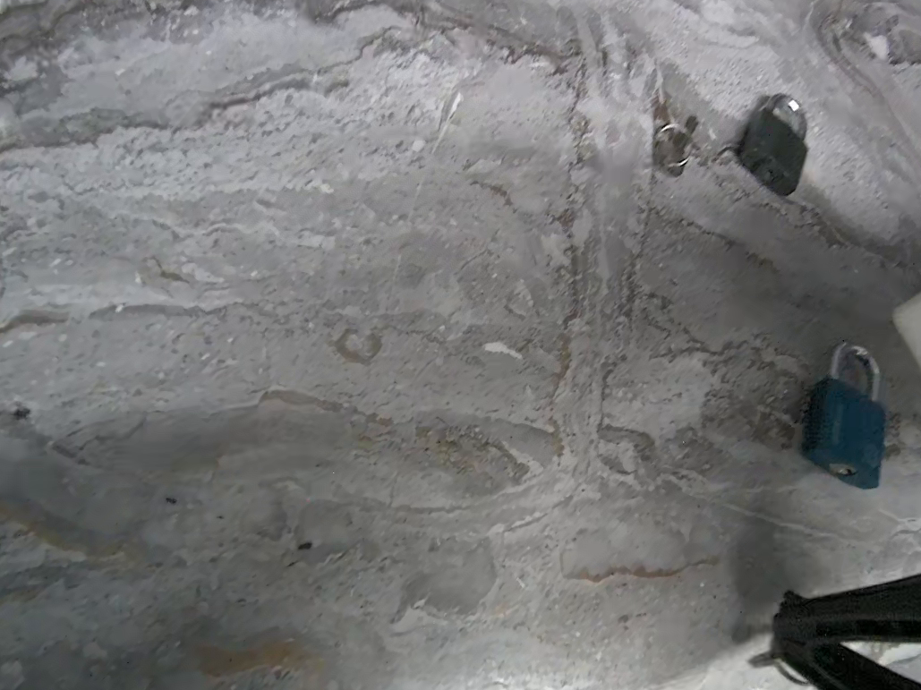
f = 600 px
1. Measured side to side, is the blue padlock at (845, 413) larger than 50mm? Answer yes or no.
No.
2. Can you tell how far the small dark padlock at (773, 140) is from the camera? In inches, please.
Roughly 11.4in.
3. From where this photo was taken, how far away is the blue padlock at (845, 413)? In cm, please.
About 26.4cm from the camera.
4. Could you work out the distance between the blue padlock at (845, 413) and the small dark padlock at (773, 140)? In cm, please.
~12.7cm
